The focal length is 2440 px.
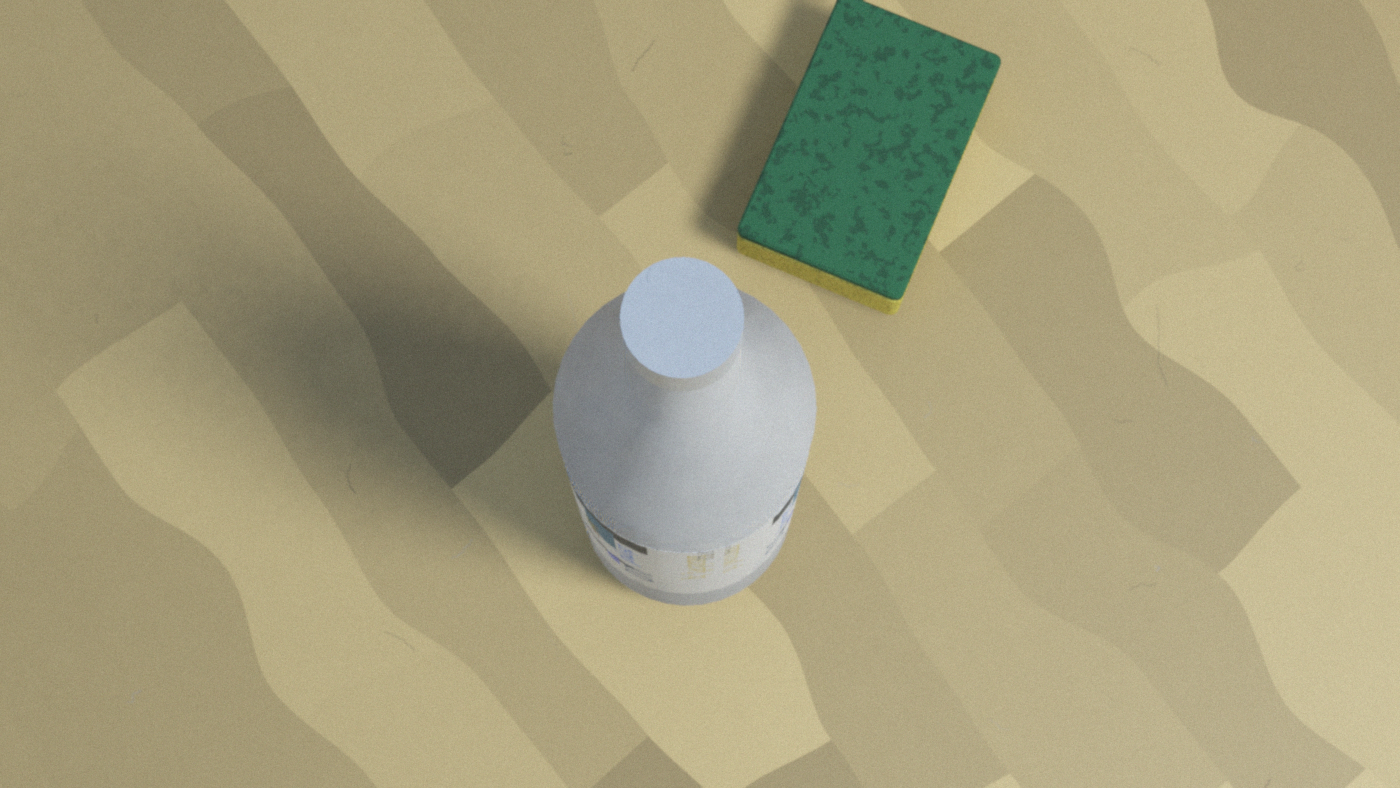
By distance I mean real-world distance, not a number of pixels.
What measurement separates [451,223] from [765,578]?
0.577 ft

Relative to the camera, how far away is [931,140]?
34.62 inches

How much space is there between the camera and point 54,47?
3.010ft

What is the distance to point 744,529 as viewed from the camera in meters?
0.711

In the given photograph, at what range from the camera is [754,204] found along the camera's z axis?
0.875 m

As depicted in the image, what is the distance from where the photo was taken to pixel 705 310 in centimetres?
59.0

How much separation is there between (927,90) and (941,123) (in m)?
0.013

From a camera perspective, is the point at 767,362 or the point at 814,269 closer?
the point at 767,362

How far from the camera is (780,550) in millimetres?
881

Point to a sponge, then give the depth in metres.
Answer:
(867, 154), 0.878 metres

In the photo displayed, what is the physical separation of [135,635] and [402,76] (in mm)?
229

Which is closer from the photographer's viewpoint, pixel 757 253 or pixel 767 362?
pixel 767 362

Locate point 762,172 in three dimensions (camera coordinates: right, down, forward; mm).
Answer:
(23, -80, 878)

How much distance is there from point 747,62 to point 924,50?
7.1 cm

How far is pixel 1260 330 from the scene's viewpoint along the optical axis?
0.897 meters

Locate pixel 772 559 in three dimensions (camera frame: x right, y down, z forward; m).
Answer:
(0.026, 0.059, 0.871)

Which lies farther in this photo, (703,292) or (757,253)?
(757,253)

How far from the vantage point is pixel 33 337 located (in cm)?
89.6
